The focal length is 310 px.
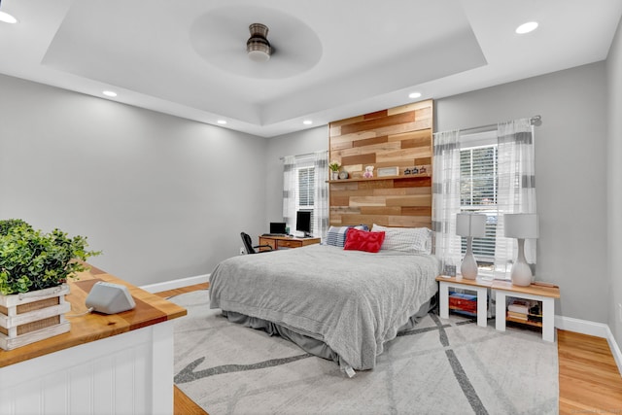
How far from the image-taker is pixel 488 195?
3.67 m

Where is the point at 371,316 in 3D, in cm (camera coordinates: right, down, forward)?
(46, 83, 234)

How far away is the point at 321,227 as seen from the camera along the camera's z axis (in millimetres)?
5180

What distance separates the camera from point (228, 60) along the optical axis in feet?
11.2

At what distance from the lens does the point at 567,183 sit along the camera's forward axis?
3168 mm

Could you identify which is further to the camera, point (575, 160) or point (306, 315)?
point (575, 160)

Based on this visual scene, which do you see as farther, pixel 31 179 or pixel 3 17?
pixel 31 179

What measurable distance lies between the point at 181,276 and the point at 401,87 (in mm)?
4178

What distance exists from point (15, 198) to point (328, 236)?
3.74m

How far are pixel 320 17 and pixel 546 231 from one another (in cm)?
318

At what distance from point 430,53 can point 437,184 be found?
1.54m

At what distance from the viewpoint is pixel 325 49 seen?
11.1ft

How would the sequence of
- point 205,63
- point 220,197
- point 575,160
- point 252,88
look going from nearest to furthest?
point 575,160 < point 205,63 < point 252,88 < point 220,197

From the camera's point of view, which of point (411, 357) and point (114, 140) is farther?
point (114, 140)

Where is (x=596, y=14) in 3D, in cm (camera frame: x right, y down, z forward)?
(217, -147, 233)

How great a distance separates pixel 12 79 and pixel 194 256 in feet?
10.1

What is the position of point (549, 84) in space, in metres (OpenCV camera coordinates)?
(2.56, -1.32, 3.29)

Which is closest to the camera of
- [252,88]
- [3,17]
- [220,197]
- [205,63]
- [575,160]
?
[3,17]

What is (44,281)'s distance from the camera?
97 centimetres

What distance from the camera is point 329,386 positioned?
84.6 inches

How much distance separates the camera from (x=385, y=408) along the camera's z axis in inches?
75.1

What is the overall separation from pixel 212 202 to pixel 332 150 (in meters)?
2.23

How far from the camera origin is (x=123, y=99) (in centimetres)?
403
